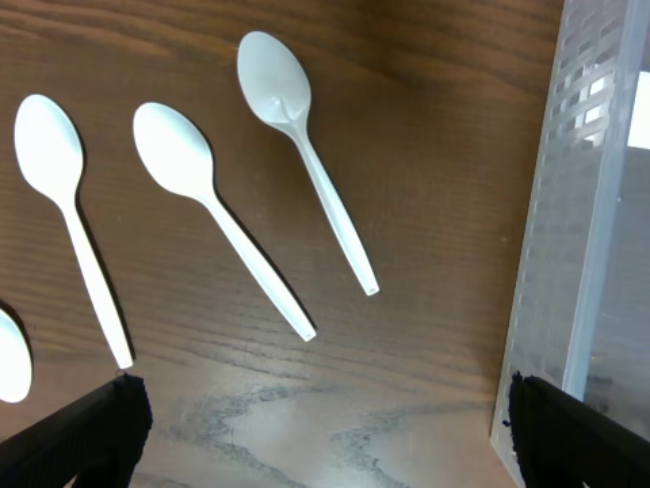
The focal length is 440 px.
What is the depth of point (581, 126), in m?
0.206
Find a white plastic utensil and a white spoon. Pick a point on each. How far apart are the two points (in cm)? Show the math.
White plastic utensil: pixel (274, 82), depth ≈ 25.6 cm
White spoon: pixel (48, 148), depth ≈ 25.5 cm
Difference across the image ≈ 13.8 cm
Depth difference = 25.6 − 25.5 = 0.1 cm
Straight-line distance = √(difference across the image² + depth difference²) = √(13.8² + 0.1²) = 13.8 cm
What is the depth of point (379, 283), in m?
0.262
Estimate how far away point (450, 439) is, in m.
0.265
